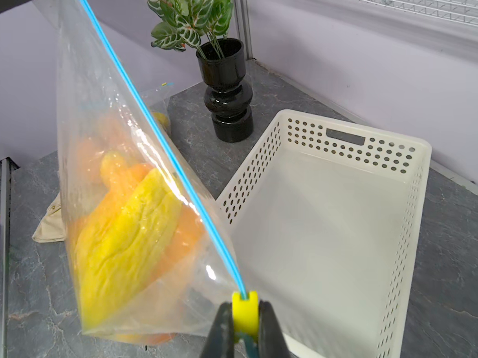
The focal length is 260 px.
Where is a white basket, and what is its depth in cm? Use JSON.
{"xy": [319, 201], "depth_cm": 45.1}
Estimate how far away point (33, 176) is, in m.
0.623
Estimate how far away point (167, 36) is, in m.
0.450
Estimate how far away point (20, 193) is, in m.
0.591
